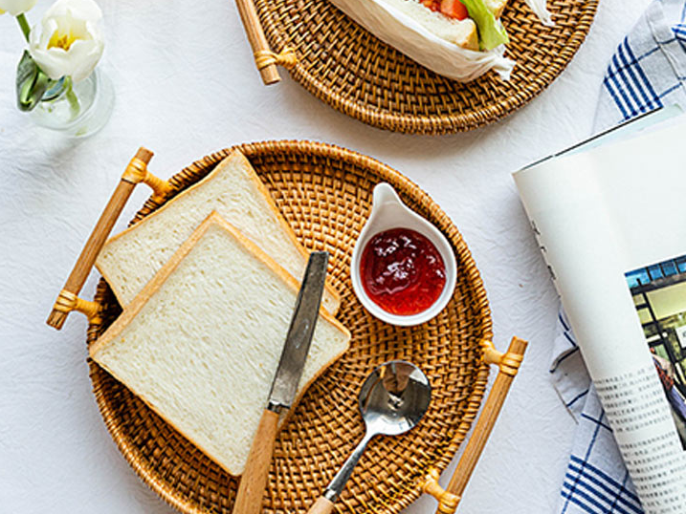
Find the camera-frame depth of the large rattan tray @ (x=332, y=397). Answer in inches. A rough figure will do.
Roughly 32 in.
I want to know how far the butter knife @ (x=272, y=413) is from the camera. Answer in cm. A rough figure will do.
Looks like 77 cm.
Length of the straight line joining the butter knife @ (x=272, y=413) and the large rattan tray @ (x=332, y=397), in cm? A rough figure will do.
5 cm or so.
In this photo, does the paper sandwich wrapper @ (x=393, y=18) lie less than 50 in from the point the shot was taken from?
Yes.
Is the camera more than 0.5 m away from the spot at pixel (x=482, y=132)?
Yes.
